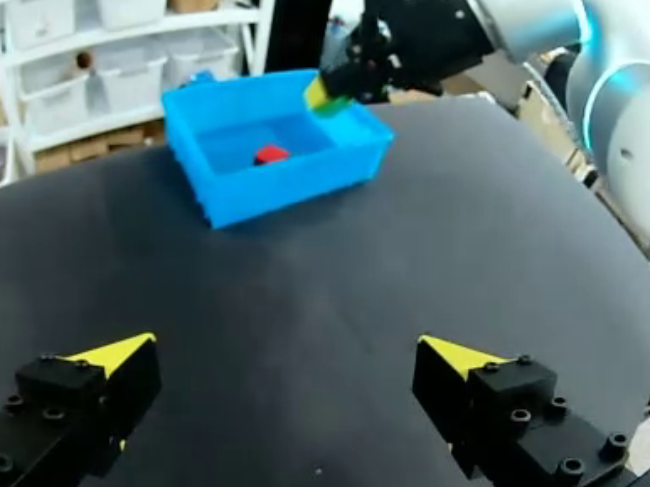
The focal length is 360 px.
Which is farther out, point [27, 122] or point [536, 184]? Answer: point [27, 122]
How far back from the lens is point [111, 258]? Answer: 29.2 centimeters
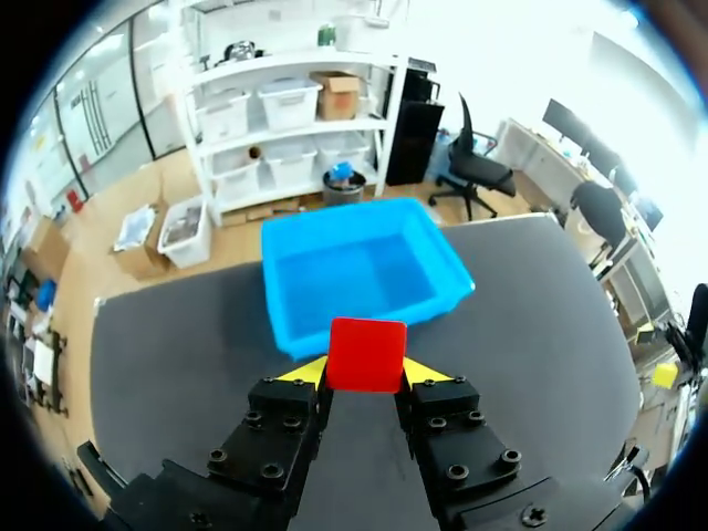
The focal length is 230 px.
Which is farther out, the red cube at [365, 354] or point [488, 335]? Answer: point [488, 335]
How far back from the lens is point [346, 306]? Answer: 30.3 centimeters
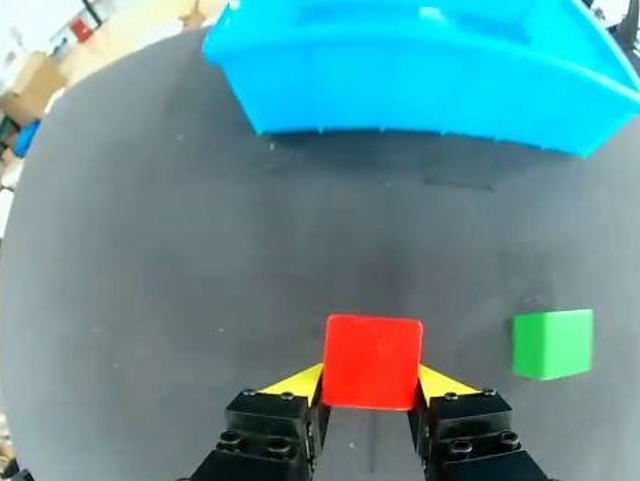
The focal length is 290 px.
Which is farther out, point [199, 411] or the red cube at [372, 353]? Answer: point [199, 411]
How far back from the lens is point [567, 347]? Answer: 8.4 centimeters
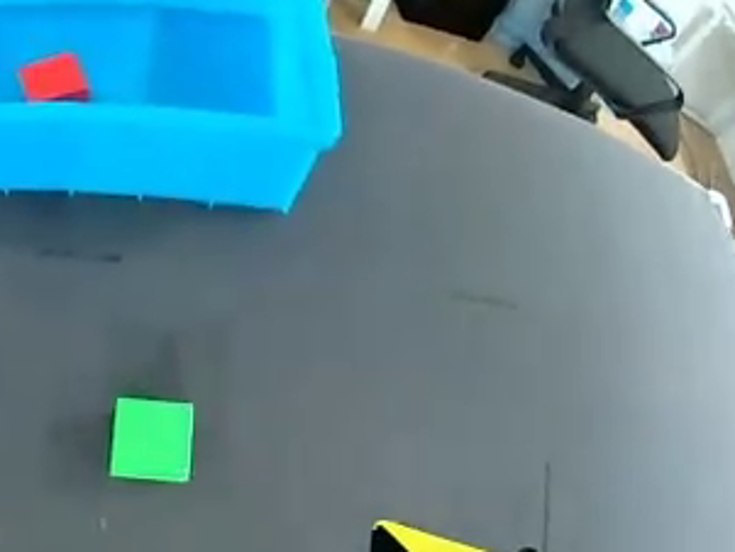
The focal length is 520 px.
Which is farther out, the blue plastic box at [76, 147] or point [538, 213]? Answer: point [538, 213]
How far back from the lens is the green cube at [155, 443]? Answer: 16.5 centimeters
